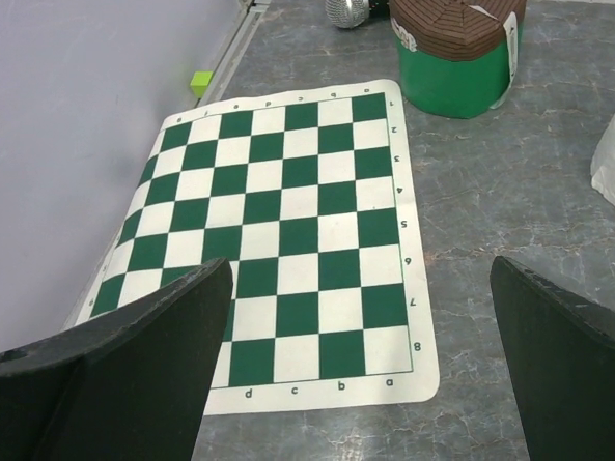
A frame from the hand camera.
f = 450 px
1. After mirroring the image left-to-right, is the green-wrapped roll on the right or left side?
Left.
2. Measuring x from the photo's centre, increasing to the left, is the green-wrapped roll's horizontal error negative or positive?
Negative.
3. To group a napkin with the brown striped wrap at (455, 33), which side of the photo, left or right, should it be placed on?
Right.
